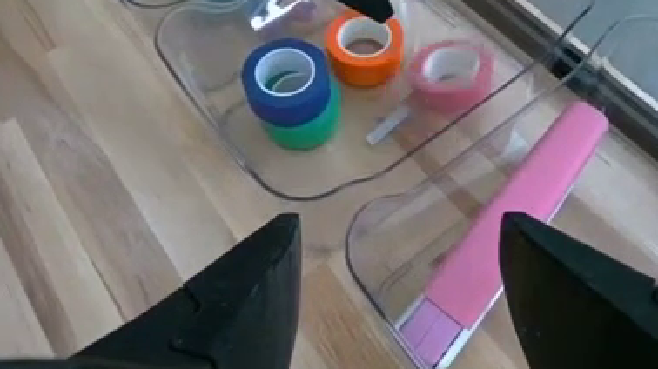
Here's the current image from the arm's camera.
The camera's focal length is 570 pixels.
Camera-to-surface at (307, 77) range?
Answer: about 40.2 cm
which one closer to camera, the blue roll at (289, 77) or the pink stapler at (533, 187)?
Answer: the pink stapler
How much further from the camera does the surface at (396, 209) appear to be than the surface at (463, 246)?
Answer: about 8.4 cm
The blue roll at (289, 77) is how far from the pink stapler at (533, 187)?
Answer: about 18.5 cm
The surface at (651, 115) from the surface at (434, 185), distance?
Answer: about 16.3 cm
